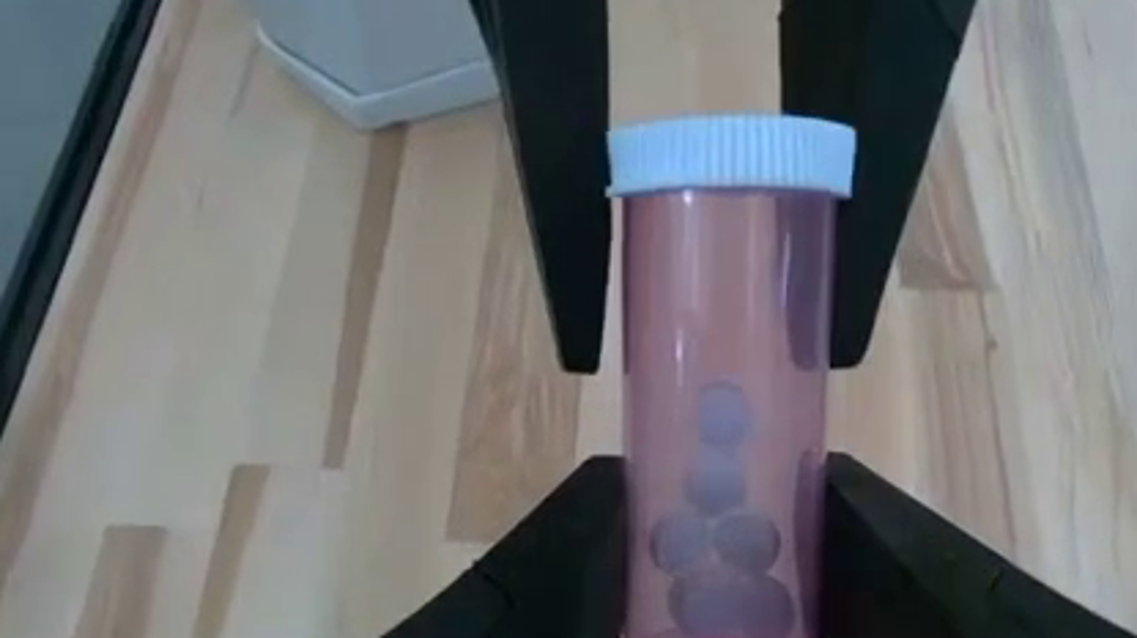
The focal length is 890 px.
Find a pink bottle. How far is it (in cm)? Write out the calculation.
Position in the image: (730, 184)
Endpoints: (626, 424), (823, 424)
Span in pixels = 823 - 626 = 197 px
Real span ≈ 2.0 cm
Distance from the camera = focal length × real span / span in pixels = 890 × 2.0 / 197 = 9.0 cm
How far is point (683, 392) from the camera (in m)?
0.089
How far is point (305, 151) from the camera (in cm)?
41.1
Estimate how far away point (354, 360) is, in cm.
36.5
